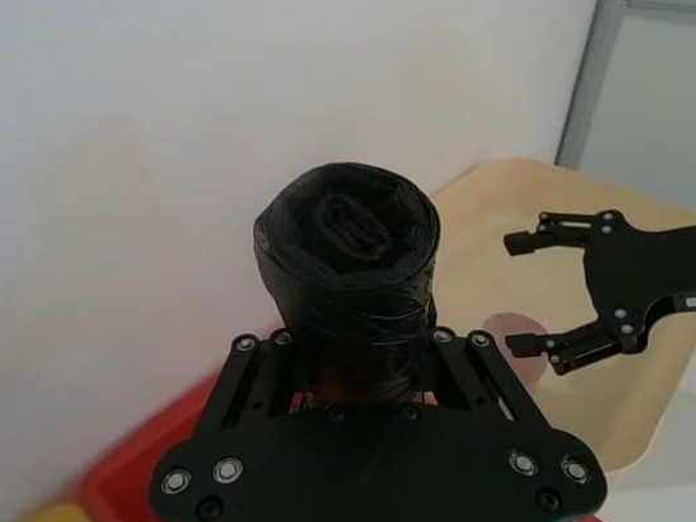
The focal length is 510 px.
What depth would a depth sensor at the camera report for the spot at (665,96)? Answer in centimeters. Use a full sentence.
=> The distance from the camera to the spot at (665,96) comes out to 66.5 centimetres.
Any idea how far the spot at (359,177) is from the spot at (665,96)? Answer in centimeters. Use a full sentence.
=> The segment joining the spot at (359,177) and the spot at (665,96) has a length of 70.3 centimetres.
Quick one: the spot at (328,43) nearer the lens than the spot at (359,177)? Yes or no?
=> No
